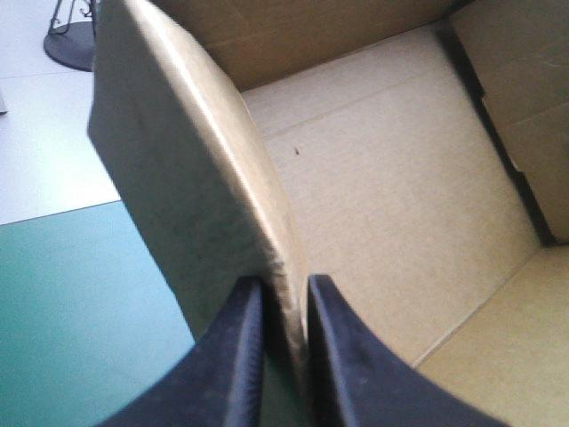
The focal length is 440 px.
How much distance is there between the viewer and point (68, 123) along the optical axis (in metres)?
1.794

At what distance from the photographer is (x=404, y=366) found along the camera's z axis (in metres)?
0.074

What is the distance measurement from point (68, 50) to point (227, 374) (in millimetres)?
2584

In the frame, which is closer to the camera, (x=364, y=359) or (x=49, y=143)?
(x=364, y=359)

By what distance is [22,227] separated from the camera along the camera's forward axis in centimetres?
49.8

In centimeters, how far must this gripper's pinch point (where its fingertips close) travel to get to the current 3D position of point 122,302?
38.1

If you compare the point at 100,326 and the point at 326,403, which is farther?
the point at 100,326

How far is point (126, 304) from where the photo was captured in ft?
1.485

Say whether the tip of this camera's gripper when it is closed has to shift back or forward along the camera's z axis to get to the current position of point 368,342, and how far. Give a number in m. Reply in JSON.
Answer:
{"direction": "back", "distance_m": 0.038}

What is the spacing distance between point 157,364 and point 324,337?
0.378m

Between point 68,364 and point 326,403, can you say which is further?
point 68,364

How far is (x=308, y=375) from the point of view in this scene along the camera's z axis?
10.8 cm

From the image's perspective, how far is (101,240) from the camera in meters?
0.503

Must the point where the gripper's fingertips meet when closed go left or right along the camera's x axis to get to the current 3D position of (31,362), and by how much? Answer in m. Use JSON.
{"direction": "left", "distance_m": 0.225}

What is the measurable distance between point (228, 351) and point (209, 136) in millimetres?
50

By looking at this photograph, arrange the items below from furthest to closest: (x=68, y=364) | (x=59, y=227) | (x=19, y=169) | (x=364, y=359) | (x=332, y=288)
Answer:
1. (x=19, y=169)
2. (x=59, y=227)
3. (x=68, y=364)
4. (x=332, y=288)
5. (x=364, y=359)

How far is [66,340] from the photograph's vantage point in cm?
41.7

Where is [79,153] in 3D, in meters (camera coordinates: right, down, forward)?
(-0.763, -0.146, 1.674)

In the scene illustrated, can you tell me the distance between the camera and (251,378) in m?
0.083

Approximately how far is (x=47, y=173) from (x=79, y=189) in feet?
0.460

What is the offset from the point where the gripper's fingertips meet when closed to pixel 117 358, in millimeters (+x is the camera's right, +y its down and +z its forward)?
(-154, 123, 294)

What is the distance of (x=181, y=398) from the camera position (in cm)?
6.6

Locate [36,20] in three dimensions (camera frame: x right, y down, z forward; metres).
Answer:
(-1.354, -0.945, 2.453)

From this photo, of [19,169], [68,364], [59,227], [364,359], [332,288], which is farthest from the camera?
[19,169]

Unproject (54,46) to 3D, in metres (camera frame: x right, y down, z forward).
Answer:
(-1.167, -0.749, 2.288)

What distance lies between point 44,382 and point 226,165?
0.383 metres

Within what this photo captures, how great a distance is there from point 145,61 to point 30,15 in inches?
114.34
